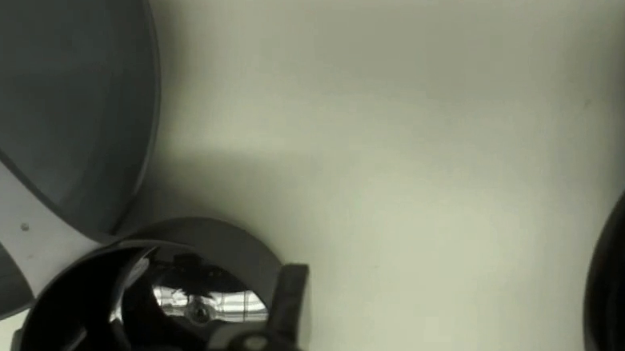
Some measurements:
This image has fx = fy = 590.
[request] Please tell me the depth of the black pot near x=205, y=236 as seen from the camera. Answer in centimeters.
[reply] 26.8
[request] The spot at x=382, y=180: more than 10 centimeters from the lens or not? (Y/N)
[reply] Y.
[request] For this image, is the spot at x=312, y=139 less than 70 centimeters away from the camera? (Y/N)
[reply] Y.
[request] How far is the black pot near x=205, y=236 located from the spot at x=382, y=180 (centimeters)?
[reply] 10.0
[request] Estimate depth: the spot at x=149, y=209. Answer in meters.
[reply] 0.323
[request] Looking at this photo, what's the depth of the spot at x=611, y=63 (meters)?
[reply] 0.299
